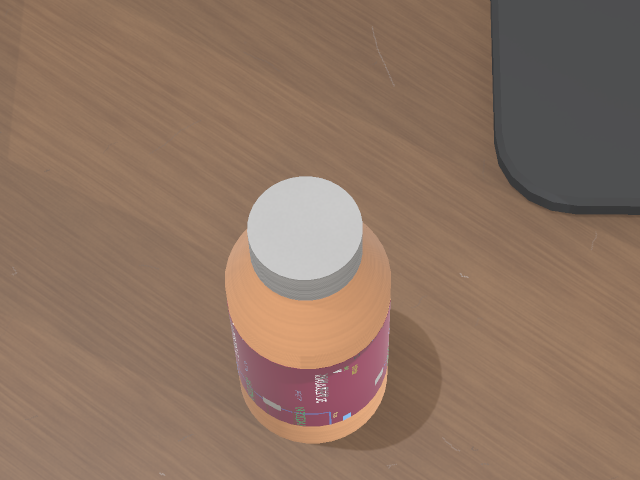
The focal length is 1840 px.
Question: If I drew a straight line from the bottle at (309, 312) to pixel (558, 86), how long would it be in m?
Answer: ~0.156 m

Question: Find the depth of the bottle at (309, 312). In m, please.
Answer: ~0.485 m

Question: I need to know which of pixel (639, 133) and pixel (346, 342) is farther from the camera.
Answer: pixel (639, 133)

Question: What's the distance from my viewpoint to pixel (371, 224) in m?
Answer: ~0.590 m

